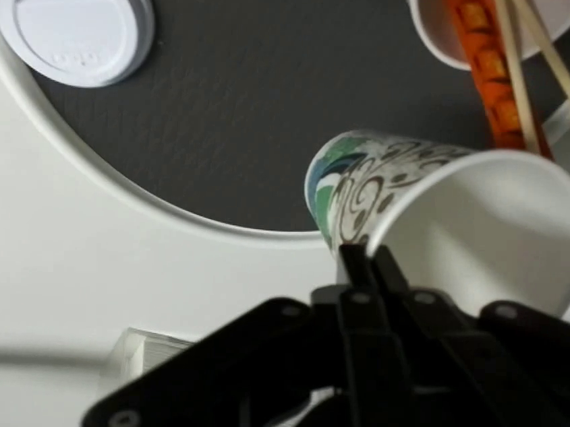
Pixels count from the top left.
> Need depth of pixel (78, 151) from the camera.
Estimated at 36 cm.
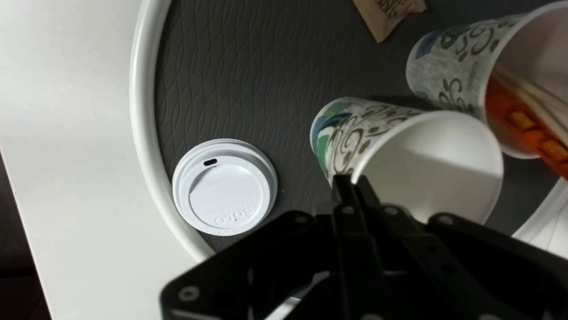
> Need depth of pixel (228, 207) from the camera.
Estimated at 29 cm.
